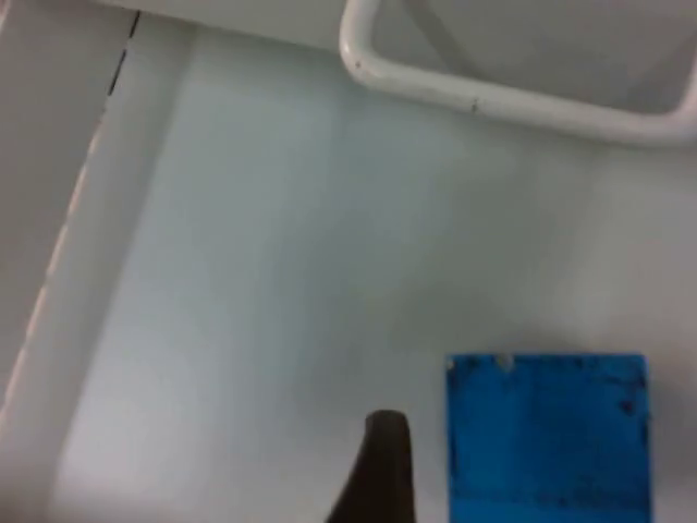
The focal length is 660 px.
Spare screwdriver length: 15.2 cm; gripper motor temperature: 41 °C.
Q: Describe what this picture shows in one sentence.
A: A scuffed blue square block sits on a smooth pale surface, with a bent white bar along the top and a dark pointed finger, likely the gripper's, at the bottom edge.
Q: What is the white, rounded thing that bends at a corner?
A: A bent bar or tube
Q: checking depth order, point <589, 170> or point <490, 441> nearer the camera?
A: point <490, 441>
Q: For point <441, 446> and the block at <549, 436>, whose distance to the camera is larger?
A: point <441, 446>
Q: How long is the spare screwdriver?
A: 15.2 cm
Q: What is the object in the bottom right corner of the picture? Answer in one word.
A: Block
